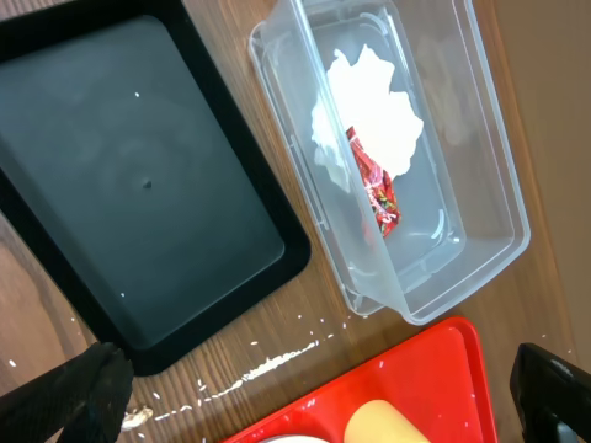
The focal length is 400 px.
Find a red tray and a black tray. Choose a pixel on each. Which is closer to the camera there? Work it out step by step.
Red tray: at (431, 371), depth ≈ 49.8 cm
Black tray: at (112, 174), depth ≈ 33.0 cm
Comparison: 33.0 < 49.8
Closer to the camera: black tray
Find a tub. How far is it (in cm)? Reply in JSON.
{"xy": [480, 185], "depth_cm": 45.1}
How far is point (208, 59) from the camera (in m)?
0.36
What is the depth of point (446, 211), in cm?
49.8
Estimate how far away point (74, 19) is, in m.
0.31
